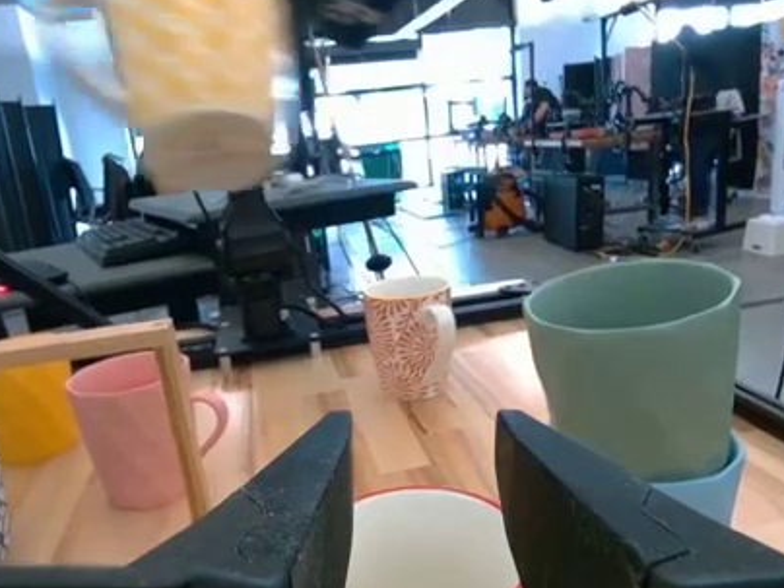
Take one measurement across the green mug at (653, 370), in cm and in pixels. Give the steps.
Actual span ≈ 7.9 cm
Opposite edges: (538, 370), (734, 370)
Span in the image = 734 - 538 = 196 px
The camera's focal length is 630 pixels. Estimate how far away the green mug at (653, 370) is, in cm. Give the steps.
Distance = focal length * actual span / span in the image = 630 * 7.9 / 196 = 25.4 cm
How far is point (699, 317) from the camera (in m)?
0.239
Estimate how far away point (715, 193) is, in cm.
448.0
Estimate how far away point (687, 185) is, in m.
4.474
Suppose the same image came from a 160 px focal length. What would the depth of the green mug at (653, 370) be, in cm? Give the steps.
Distance = focal length * actual span / span in the image = 160 * 7.9 / 196 = 6.4 cm
